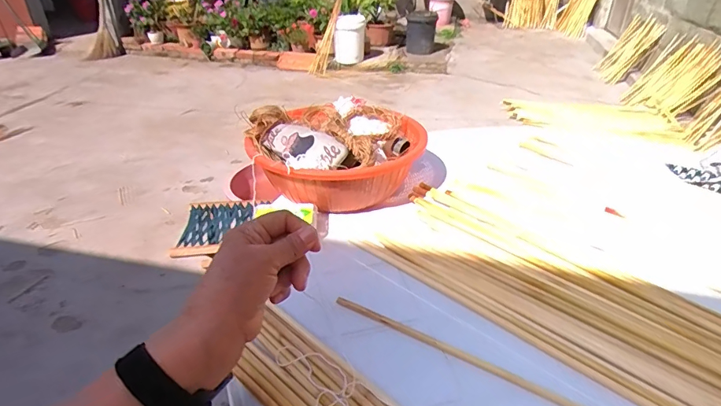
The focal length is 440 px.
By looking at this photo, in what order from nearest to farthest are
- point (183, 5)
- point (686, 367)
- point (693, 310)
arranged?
point (686, 367) < point (693, 310) < point (183, 5)

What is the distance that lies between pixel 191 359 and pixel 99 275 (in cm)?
144.5

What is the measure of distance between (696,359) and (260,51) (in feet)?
9.057

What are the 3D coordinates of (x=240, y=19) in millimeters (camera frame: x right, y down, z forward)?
(-692, -1060, 2548)

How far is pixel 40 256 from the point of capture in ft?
5.530

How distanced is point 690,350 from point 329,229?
41.6cm

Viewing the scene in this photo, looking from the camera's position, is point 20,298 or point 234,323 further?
point 20,298

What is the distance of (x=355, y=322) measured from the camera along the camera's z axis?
47.2 centimetres

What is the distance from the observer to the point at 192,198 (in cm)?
203.4

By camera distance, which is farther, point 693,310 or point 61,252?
point 61,252

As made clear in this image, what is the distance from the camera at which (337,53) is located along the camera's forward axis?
9.269 feet

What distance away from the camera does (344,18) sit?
8.553ft

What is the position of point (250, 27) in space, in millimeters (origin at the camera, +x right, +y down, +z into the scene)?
(-654, -1048, 2632)

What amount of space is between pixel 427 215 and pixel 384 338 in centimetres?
22.9

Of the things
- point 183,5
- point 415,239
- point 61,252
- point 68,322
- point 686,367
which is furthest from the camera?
point 183,5

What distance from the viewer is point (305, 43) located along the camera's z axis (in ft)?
8.995

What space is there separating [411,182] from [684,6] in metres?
2.372

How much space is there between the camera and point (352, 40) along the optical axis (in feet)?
9.038

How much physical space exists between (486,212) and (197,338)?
1.467ft

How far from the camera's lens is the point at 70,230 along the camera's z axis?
1.750 metres

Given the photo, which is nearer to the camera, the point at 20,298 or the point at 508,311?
the point at 508,311

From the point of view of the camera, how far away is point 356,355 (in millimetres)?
437

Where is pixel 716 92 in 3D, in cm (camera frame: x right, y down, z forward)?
(155.4, -48.3, 192.9)
